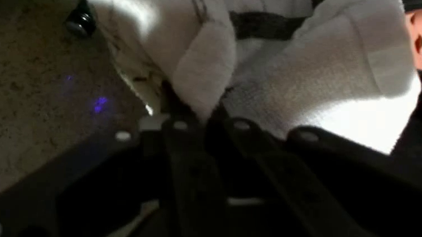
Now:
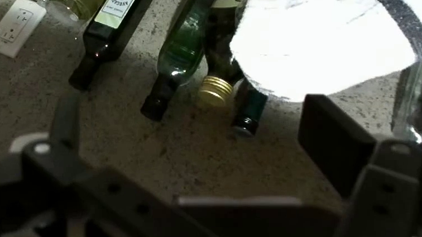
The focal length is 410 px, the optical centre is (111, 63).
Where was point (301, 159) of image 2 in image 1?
[138, 73]
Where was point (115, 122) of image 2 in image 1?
out of view
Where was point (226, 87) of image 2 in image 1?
out of view
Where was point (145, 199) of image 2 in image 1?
on the gripper
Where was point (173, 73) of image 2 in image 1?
out of view
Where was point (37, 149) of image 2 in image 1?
on the gripper
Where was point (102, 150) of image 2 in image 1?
out of view
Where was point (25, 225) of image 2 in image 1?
on the gripper
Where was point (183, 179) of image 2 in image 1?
out of view
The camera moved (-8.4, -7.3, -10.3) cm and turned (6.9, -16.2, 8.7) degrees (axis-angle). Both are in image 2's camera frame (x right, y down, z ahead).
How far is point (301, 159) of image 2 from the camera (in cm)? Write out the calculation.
Match in image 1: (138, 73)
Lens distortion: small
Without the rotation = (138, 73) rotated by (-6.9, 16.2, -8.7) degrees = (266, 111)
Shift in y = 111 − 159 = -48 px
Pixels from centre = 111 − 63 = 48 px
Depth = (focal length × move down − pixels from centre × move ahead) ÷ shift = (410 × (-7.3) − 48 × (-10.3)) ÷ (-48) = (-2993 − (-494.4)) ÷ (-48) = -2498.6 ÷ (-48) = 52.1 cm
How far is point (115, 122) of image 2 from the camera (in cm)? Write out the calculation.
Match in image 1: out of view, so can't triangulate
Depth by eye ≈ 60.0 cm
